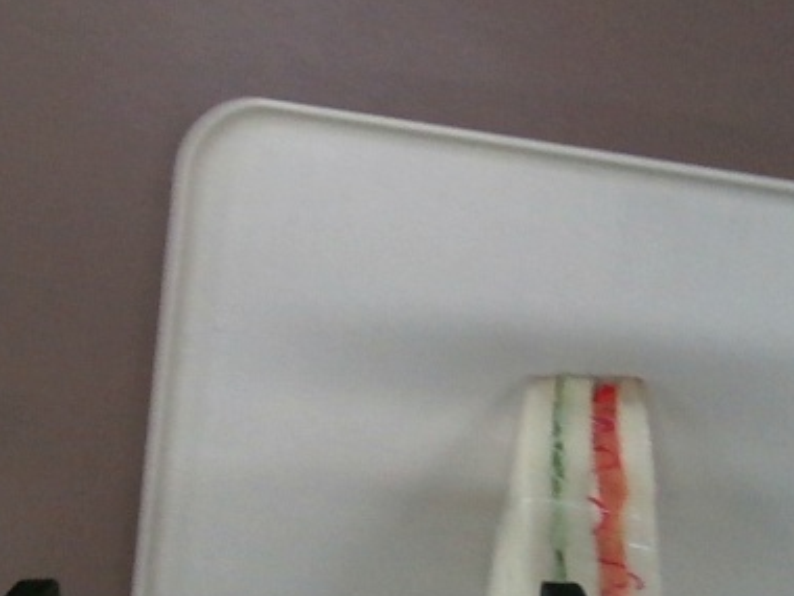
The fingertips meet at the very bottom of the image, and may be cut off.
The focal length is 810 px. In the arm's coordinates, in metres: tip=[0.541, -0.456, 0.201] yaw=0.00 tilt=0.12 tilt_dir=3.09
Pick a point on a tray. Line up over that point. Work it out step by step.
Tray: at (320, 427)
Where the gripper would land: (391, 382)
Error right in the image ≈ -0.032 m
Error up in the image ≈ -0.021 m
Image right, in the arm's axes = (cos(yaw), sin(yaw)) = (cos(0.00), sin(0.00)) = (1.000, 0.000)
Image up, in the arm's axes = (-sin(yaw), cos(yaw)) = (0.000, 1.000)
Move = error right * image right + error up * image up = -0.032 * (1.000, 0.000) + (-0.021) * (0.000, 1.000) = (-0.032, -0.021) m
New position = tip + move = (0.541, -0.456) + (-0.032, -0.021) = (0.509, -0.477) m
Length of the move = sqrt((-0.032)^2 + (-0.021)^2) = 0.038 m
Already lined up (within 0.02 m)? 0.038 >= 0.02, so no
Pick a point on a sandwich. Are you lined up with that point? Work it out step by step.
Sandwich: at (586, 542)
Where the gripper would land: (391, 382)
Error right in the image ≈ 0.076 m
Error up in the image ≈ -0.047 m
Image right, in the arm's axes = (cos(yaw), sin(yaw)) = (cos(0.00), sin(0.00)) = (1.000, 0.000)
Image up, in the arm's axes = (-sin(yaw), cos(yaw)) = (0.000, 1.000)
Move = error right * image right + error up * image up = 0.076 * (1.000, 0.000) + (-0.047) * (0.000, 1.000) = (0.076, -0.047) m
New position = tip + move = (0.541, -0.456) + (0.076, -0.047) = (0.617, -0.503) m
Length of the move = sqrt(0.076^2 + (-0.047)^2) = 0.089 m
Lined up (within 0.02 m)? 0.089 >= 0.02, so no
